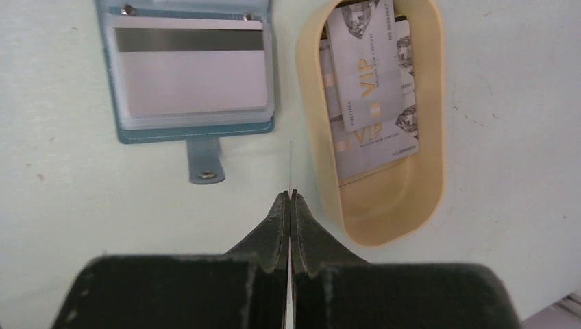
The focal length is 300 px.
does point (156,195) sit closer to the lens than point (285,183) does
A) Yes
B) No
A) Yes
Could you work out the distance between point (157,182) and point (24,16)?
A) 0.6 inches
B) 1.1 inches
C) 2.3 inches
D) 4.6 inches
D) 4.6 inches
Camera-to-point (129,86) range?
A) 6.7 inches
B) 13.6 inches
A) 6.7 inches
